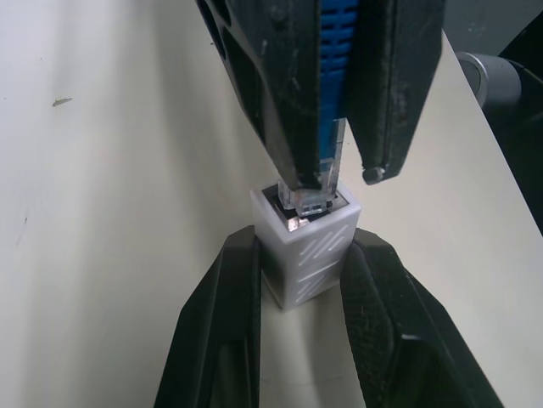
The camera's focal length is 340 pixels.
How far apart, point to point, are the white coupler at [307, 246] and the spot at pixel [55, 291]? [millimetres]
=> About 75 millimetres apart.
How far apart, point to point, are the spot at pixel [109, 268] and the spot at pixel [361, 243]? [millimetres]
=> About 73 millimetres apart.
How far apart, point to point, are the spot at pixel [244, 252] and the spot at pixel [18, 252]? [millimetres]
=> About 72 millimetres apart.
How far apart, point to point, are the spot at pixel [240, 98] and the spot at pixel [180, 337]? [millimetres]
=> About 44 millimetres apart.
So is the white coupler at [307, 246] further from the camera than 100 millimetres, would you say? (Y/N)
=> N
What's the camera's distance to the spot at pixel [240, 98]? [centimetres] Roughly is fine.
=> Roughly 6 centimetres from the viewpoint.
